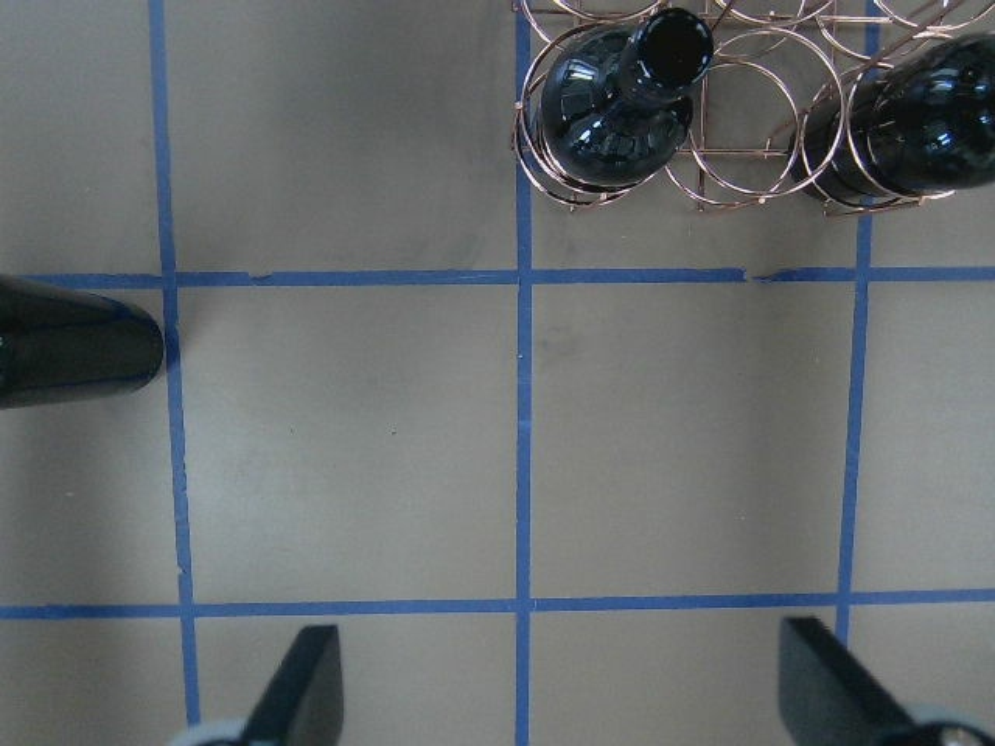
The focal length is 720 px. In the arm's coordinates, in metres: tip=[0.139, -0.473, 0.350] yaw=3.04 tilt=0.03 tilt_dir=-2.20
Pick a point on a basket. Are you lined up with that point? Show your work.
Basket: pixel (748, 149)
Spot straight below the gripper: (512, 421)
Offset right in the image ~ 0.164 m
Offset up in the image ~ 0.186 m
Image right, in the arm's axes = (cos(yaw), sin(yaw)) = (cos(3.04), sin(3.04)) = (-0.995, 0.101)
Image up, in the arm's axes = (-sin(yaw), cos(yaw)) = (-0.101, -0.995)
Move = offset right * image right + offset up * image up = 0.164 * (-0.995, 0.101) + 0.186 * (-0.101, -0.995) = (-0.182, -0.169) m
New position = tip + move = (0.139, -0.473) + (-0.182, -0.169) = (-0.043, -0.642) m
Length of the move = sqrt((-0.182)**2 + (-0.169)**2) = 0.248 m
Lined up (within 0.02 m)? 0.248 >= 0.02, so no
